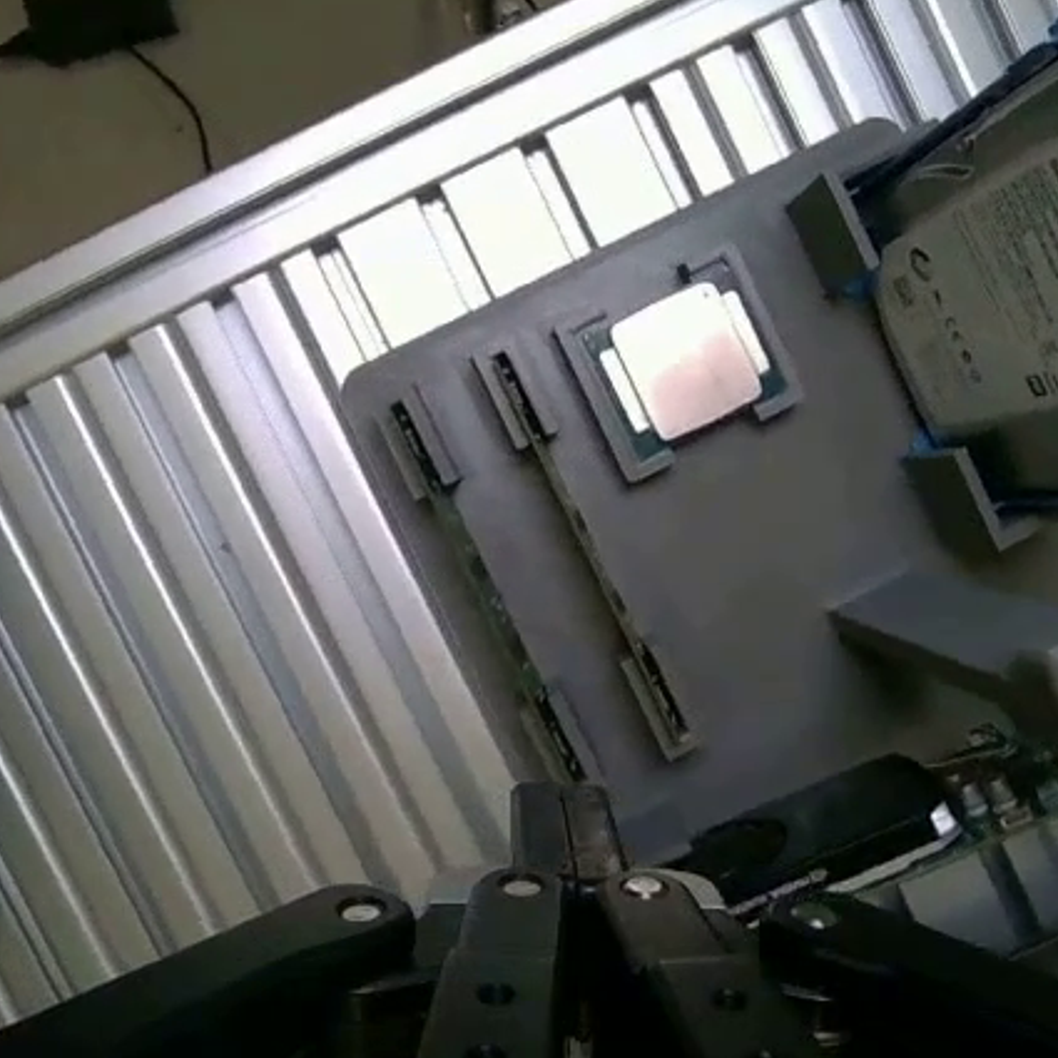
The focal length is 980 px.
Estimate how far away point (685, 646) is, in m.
0.333
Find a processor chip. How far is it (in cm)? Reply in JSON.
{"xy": [693, 359], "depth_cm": 31.6}
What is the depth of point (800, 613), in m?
0.332
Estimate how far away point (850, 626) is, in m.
0.318
